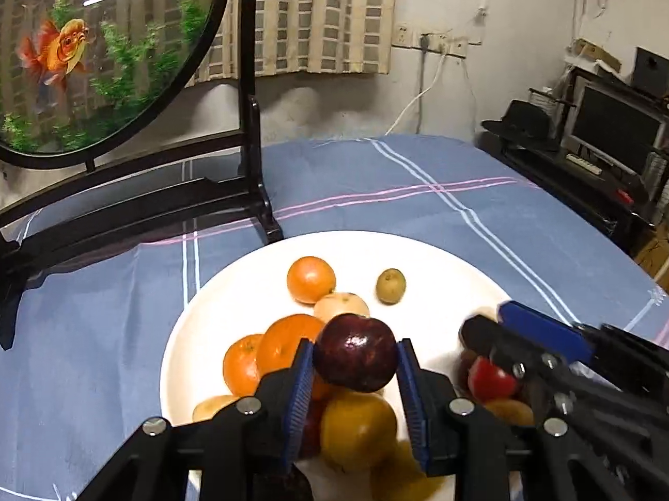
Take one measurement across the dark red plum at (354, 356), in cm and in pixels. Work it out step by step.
Actual size ≈ 2.7 cm
Edges: (348, 389), (363, 316)
Size in the image = √((363 − 348)² + (389 − 316)²) = 75 px
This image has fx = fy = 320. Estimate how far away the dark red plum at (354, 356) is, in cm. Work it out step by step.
Distance = focal length × actual size / size in the image = 320 × 2.7 / 75 = 11.5 cm
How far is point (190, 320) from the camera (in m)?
0.199
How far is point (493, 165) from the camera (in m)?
0.496
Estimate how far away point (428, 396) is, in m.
0.084
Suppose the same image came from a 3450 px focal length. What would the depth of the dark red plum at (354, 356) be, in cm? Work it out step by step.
Distance = focal length × actual size / size in the image = 3450 × 2.7 / 75 = 124.2 cm
